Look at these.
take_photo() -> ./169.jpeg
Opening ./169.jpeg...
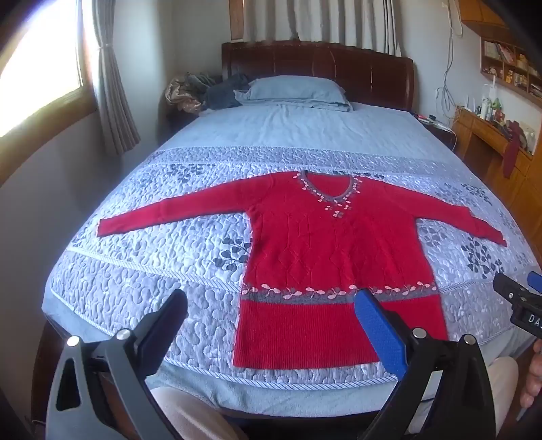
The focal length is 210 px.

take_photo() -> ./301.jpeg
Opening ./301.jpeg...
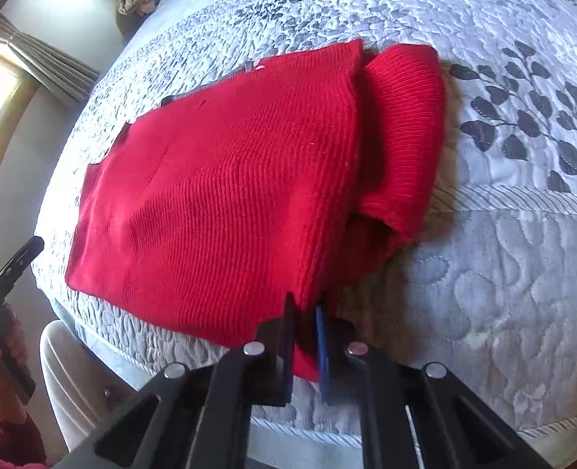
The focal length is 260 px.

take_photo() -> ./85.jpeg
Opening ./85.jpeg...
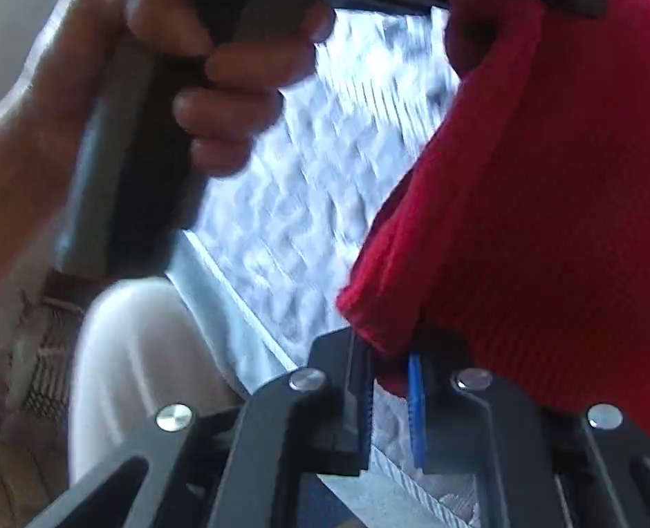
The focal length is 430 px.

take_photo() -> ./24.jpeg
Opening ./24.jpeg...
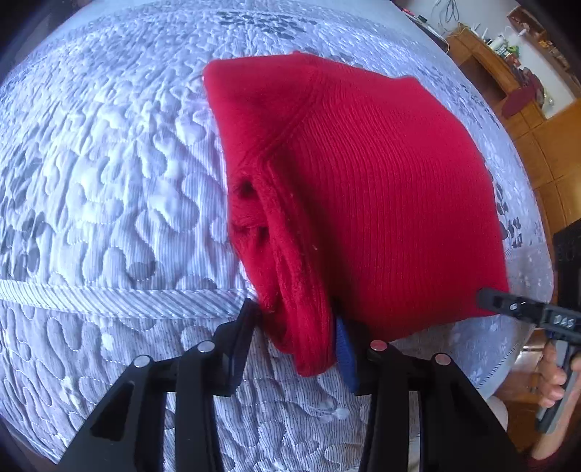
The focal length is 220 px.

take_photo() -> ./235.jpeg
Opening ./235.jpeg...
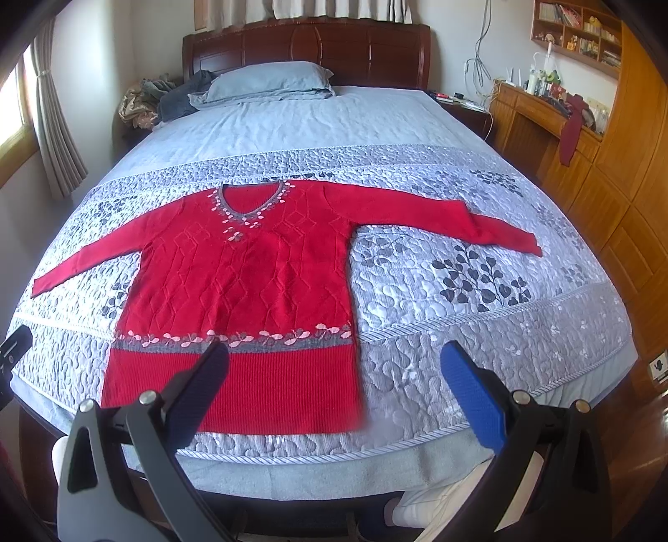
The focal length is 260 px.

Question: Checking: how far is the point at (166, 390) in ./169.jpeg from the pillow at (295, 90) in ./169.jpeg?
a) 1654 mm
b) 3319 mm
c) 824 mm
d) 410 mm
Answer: a) 1654 mm

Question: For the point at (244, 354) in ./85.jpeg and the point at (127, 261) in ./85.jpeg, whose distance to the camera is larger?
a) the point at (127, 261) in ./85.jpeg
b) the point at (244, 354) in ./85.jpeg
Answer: b) the point at (244, 354) in ./85.jpeg

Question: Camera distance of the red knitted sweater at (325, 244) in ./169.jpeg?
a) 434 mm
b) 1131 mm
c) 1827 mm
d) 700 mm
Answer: a) 434 mm

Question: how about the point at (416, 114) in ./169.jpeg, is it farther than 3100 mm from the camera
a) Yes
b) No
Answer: b) No

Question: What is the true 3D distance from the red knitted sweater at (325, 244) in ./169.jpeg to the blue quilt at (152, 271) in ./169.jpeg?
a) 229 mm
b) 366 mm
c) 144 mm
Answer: b) 366 mm

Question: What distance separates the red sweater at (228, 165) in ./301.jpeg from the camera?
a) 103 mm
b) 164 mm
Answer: b) 164 mm

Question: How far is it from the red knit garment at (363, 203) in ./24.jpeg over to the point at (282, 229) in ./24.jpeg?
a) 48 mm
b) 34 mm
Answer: a) 48 mm

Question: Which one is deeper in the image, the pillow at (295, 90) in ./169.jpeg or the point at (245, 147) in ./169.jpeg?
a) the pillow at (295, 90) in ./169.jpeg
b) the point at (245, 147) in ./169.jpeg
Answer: a) the pillow at (295, 90) in ./169.jpeg

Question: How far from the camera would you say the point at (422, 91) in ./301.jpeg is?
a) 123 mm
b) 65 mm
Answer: a) 123 mm

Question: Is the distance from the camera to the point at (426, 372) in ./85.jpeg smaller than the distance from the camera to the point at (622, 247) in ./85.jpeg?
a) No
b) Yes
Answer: b) Yes

